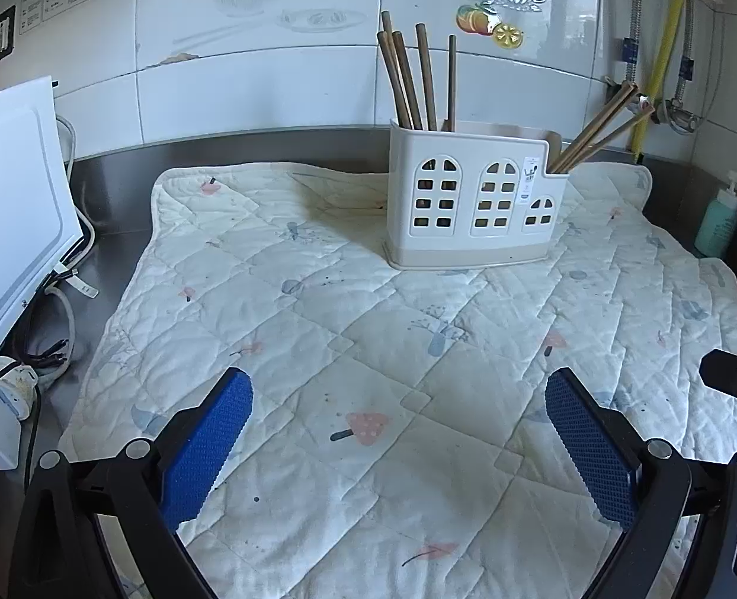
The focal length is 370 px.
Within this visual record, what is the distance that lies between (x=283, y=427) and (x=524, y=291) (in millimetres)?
257

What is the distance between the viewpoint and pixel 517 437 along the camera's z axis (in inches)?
8.45

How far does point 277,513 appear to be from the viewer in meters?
0.176

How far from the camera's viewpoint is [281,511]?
0.177 metres

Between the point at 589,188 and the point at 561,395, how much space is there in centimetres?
51.9

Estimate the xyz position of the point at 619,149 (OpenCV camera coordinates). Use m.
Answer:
(0.425, -0.250, 0.473)

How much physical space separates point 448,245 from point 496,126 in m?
0.143

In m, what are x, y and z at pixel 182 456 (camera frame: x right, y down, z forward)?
(-0.043, 0.037, 0.071)

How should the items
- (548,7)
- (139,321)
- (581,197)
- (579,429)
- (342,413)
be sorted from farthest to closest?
(581,197) > (548,7) > (139,321) > (342,413) > (579,429)

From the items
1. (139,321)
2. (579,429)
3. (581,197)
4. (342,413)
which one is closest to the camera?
(579,429)

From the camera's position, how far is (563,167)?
12.78 inches

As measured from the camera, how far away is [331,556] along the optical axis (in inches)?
6.18

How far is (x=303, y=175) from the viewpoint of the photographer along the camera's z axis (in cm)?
43.4

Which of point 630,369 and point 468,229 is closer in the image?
point 630,369

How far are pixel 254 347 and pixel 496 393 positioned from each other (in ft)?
0.613

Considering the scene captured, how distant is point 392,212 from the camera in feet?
1.165

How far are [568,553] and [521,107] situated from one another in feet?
1.709

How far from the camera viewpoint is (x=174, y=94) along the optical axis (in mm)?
377

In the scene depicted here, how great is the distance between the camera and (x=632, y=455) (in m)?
0.061

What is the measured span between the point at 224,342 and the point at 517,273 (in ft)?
0.967

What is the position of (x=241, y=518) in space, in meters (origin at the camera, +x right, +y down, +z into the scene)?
(-0.073, 0.124, 0.171)

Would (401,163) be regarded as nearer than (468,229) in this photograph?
Yes
